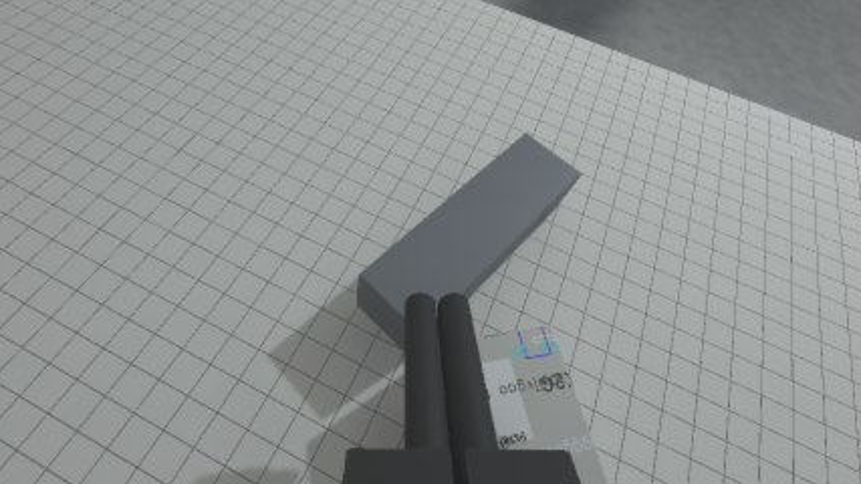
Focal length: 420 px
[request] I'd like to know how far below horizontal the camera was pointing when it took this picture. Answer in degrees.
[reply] 60
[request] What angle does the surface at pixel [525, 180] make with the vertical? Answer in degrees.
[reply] 90
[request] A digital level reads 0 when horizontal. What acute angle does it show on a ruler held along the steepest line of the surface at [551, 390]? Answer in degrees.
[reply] 0
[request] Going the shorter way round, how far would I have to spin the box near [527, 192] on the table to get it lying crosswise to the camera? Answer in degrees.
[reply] 48
